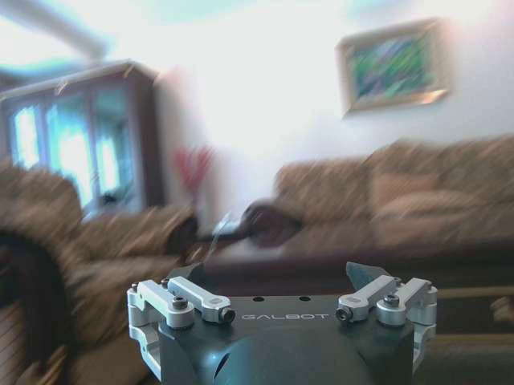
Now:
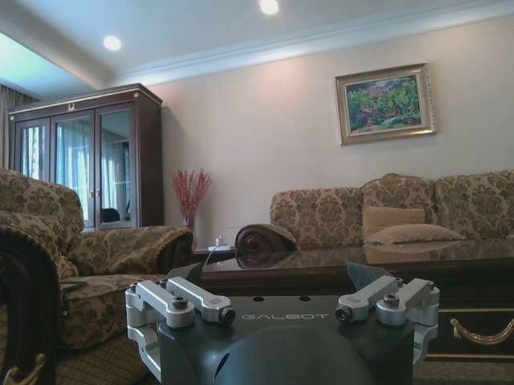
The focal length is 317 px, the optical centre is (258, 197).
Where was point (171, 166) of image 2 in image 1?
[171, 143]
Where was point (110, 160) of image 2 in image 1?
[107, 139]
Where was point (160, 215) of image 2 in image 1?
[163, 194]
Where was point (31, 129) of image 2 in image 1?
[24, 109]
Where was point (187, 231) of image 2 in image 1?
[194, 212]
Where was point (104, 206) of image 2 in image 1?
[105, 187]
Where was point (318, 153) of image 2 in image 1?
[323, 122]
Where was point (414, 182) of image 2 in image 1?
[423, 149]
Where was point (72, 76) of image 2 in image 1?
[59, 51]
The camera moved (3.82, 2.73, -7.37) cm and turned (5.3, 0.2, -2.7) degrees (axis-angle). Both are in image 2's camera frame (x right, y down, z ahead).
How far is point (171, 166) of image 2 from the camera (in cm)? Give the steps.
Match in image 1: (171, 143)
Lens distortion: small
With the camera's turn undone = (171, 143) rotated by (-5.3, -0.2, 2.7) degrees = (173, 169)
Parallax in y = 169 - 166 = 3 px, too small to triangulate
Estimated depth: about 320.6 cm
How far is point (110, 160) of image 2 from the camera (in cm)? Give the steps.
Match in image 1: (107, 139)
Lens distortion: small
With the camera's turn undone = (107, 139) rotated by (-5.3, -0.2, 2.7) degrees = (110, 162)
Parallax in y = 162 - 160 = 2 px, too small to triangulate
Estimated depth: about 295.3 cm
